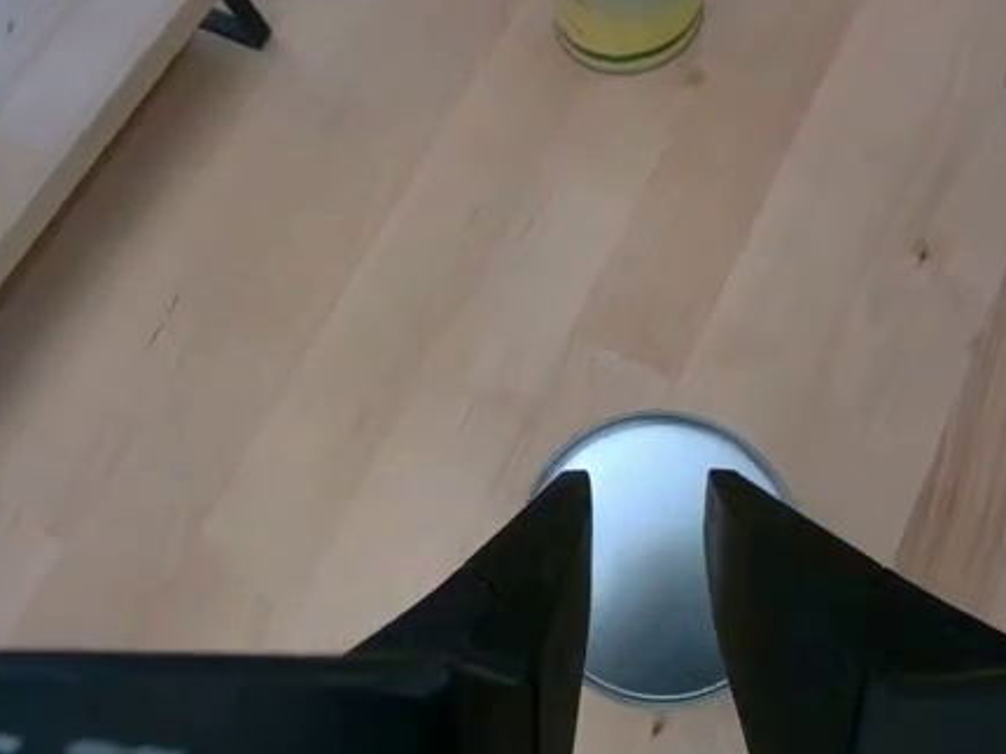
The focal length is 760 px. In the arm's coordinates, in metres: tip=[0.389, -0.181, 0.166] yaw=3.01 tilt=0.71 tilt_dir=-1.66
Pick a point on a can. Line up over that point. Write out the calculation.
Can: pixel (636, 552)
Spot straight below the gripper: (630, 553)
Offset right in the picture ~ 0.001 m
Offset up in the picture ~ 0.000 m
Picture right, in the arm's axes = (cos(yaw), sin(yaw)) = (cos(3.01), sin(3.01)) = (-0.991, 0.131)
Picture up, in the arm's axes = (-sin(yaw), cos(yaw)) = (-0.131, -0.991)
Move = offset right * picture right + offset up * picture up = 0.001 * (-0.991, 0.131) + 0.000 * (-0.131, -0.991) = (-0.001, 0.000) m
Goal = tip + move = (0.389, -0.181) + (-0.001, 0.000) = (0.388, -0.181) m
Distance to move = sqrt((-0.001)**2 + 0.000**2) = 0.001 m
Lined up before the move (within 0.02 m)? 0.001 < 0.02, so yes
